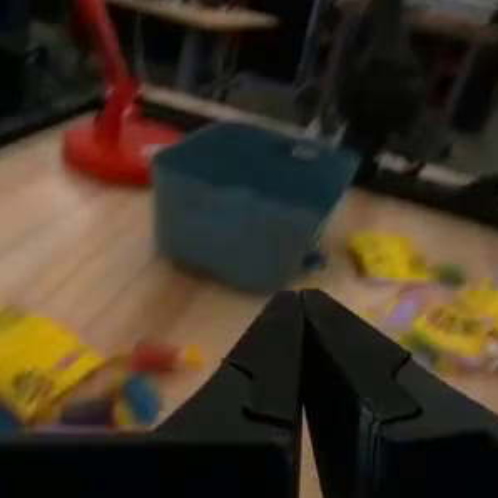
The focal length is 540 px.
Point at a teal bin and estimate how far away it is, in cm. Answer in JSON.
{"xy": [251, 184], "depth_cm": 57.7}
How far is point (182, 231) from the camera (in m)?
0.414
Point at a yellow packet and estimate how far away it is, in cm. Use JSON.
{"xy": [14, 353], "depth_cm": 30.5}
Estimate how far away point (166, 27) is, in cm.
297.2
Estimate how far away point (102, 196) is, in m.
0.524
